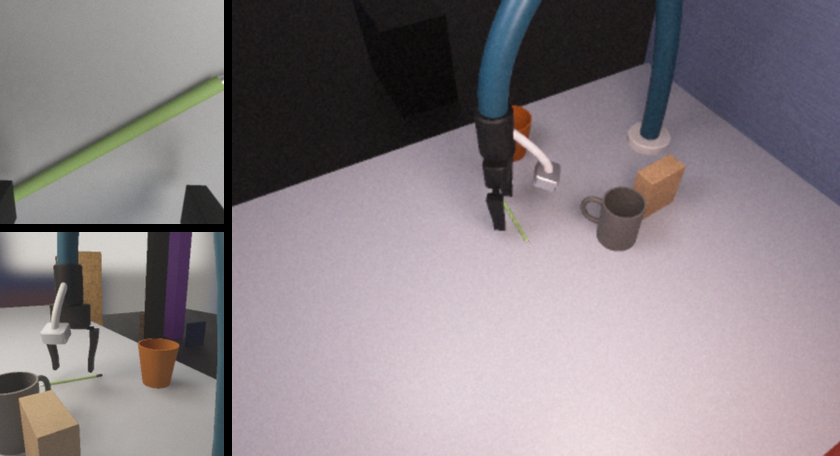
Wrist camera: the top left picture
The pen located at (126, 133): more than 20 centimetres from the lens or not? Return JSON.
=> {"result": false}
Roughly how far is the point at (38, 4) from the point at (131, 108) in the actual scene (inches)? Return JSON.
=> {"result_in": 2}
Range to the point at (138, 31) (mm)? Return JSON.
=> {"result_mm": 104}
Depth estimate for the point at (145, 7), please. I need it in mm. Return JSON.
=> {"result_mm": 101}
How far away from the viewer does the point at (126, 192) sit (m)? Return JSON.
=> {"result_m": 0.13}
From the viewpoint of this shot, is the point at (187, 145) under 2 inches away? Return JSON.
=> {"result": false}
